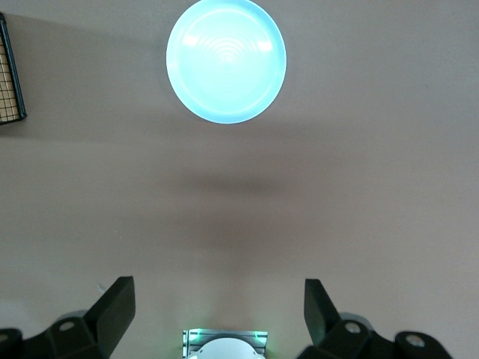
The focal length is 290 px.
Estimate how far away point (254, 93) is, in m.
0.48
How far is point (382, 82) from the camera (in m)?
0.48
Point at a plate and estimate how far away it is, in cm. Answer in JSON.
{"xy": [227, 51], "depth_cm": 45.7}
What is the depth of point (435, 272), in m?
0.62
